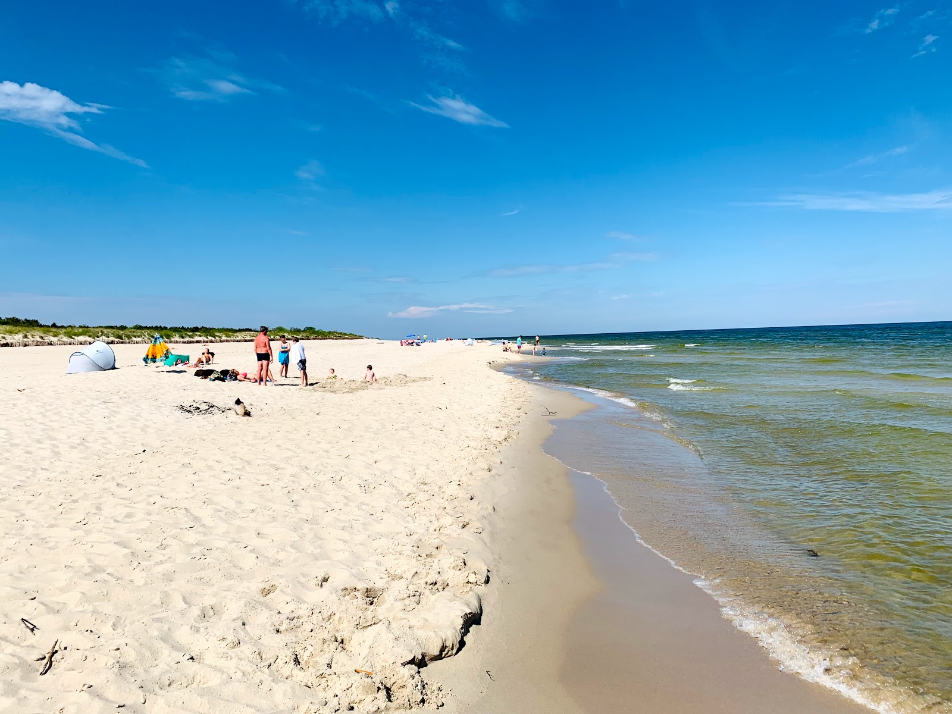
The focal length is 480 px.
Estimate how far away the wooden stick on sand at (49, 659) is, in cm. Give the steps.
Edges: (56, 639), (42, 675)
Actual size ≈ 24.6 cm
Size in the image = sqrt((56 - 42)^2 + (675 - 639)^2) = 39 px
Depth = focal length * actual size / size in the image = 480 * 24.6 / 39 = 302.8 cm
